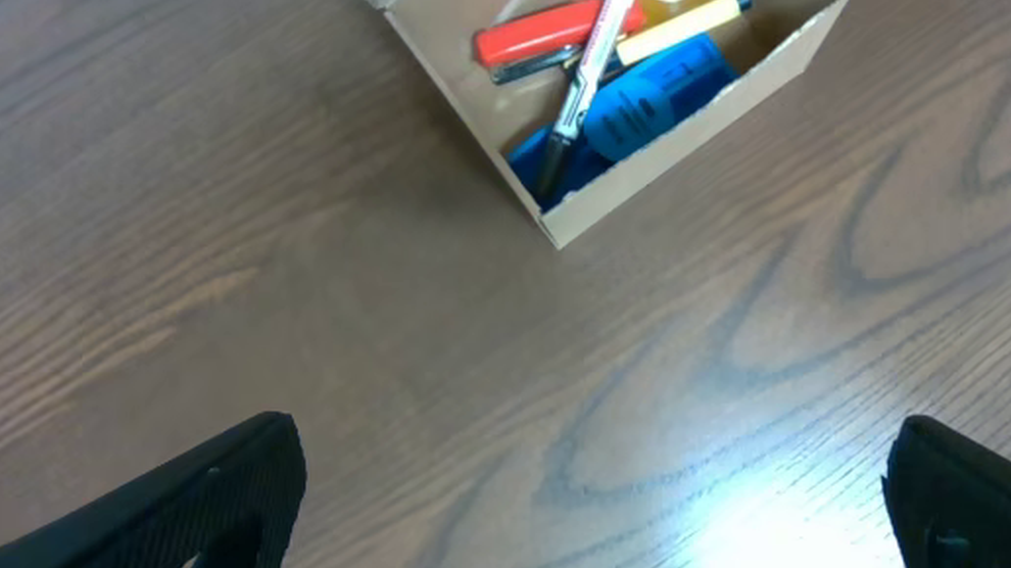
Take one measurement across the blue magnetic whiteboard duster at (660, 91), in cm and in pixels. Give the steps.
Actual size: about 9.7 cm
Edge pixels: (586, 141), (720, 52)
Size in pixels = sqrt((720 - 586)^2 + (141 - 52)^2) = 161 px
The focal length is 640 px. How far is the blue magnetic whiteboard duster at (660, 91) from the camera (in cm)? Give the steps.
Depth = focal length * actual size / size in pixels = 640 * 9.7 / 161 = 38.6 cm
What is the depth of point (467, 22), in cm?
36.7
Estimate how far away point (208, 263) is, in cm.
39.7
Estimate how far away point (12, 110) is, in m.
0.426
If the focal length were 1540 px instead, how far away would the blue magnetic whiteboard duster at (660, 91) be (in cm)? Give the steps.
Depth = focal length * actual size / size in pixels = 1540 * 9.7 / 161 = 92.8 cm
